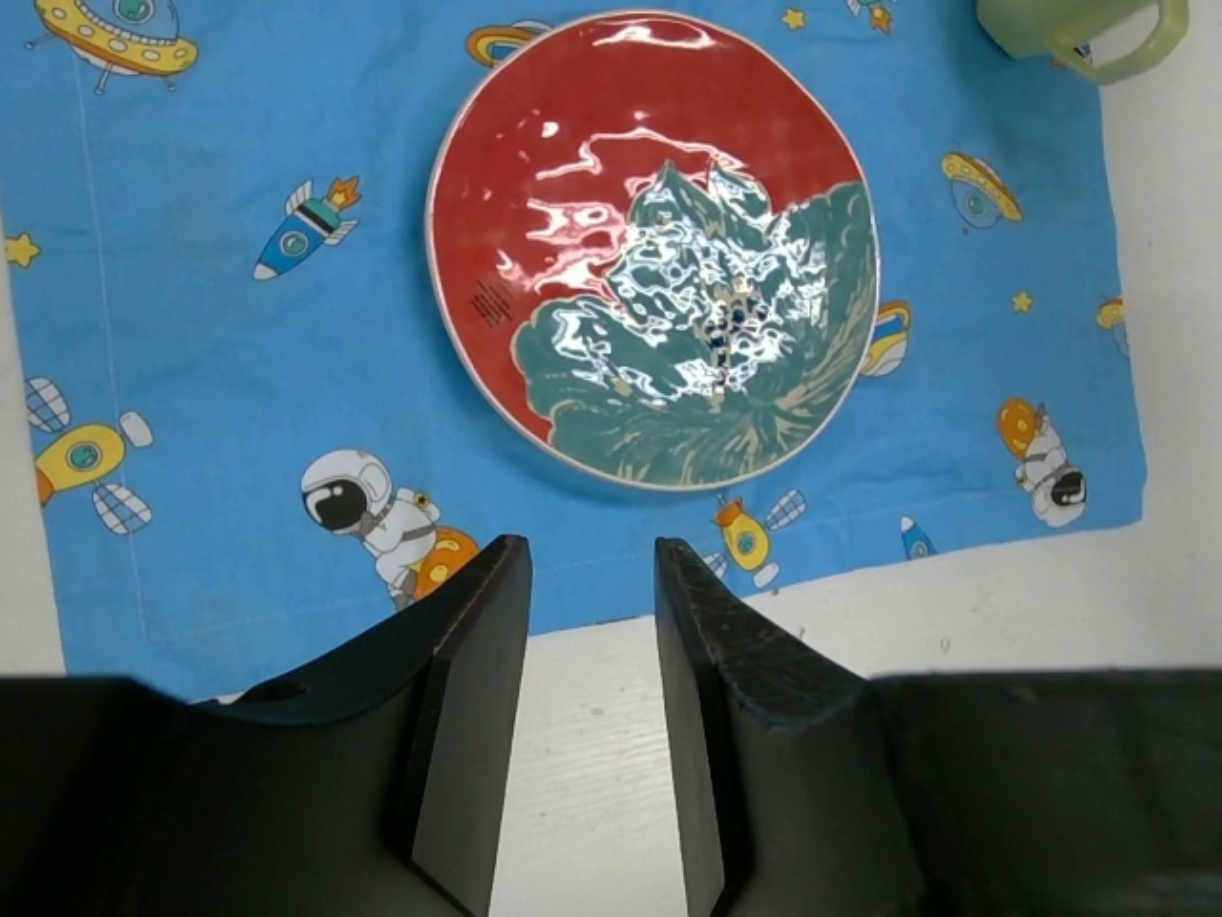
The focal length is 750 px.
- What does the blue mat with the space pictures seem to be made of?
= It seems to be made of fabric.
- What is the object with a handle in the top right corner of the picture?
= A light green mug.
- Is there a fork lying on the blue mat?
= No, there isn't one.
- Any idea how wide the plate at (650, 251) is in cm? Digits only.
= 21.3
